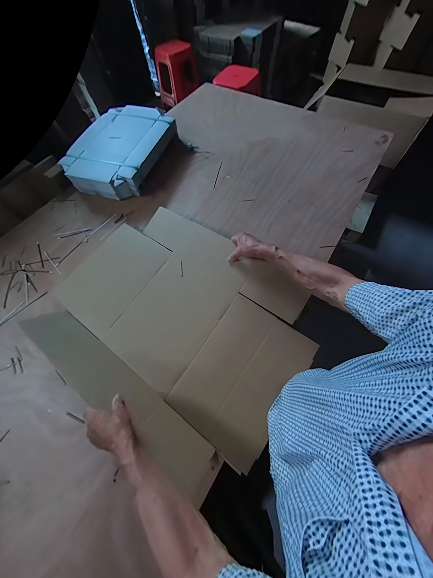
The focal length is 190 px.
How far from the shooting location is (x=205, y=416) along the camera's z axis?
1.690 ft

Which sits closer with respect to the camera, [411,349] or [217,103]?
[411,349]

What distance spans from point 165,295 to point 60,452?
50.8 centimetres

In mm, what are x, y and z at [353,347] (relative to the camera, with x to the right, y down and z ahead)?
(363, 153, 504)

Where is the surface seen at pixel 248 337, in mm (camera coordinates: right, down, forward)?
(100, 153, 604)

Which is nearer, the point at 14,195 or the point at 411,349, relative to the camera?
the point at 411,349

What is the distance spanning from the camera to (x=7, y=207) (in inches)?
32.69

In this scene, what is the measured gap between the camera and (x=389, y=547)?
0.446 feet

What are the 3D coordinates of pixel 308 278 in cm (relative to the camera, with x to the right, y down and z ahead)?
(22.4, -2.5, 46.3)

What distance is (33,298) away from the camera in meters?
0.697

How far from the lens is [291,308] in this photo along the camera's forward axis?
0.570 m

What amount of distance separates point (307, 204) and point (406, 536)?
88.7cm

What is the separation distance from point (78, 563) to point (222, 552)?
0.472m

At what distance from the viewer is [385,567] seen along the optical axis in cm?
13.0

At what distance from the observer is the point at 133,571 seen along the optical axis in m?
0.419

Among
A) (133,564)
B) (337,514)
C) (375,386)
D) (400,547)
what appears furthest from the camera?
(133,564)

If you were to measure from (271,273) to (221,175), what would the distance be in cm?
59.0

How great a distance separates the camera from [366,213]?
149.5 centimetres

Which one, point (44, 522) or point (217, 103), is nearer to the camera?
point (44, 522)

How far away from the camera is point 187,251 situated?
685mm

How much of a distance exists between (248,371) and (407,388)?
406 mm

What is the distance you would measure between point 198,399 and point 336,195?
936 mm

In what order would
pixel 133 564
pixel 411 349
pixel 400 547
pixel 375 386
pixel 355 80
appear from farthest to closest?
1. pixel 355 80
2. pixel 133 564
3. pixel 375 386
4. pixel 411 349
5. pixel 400 547
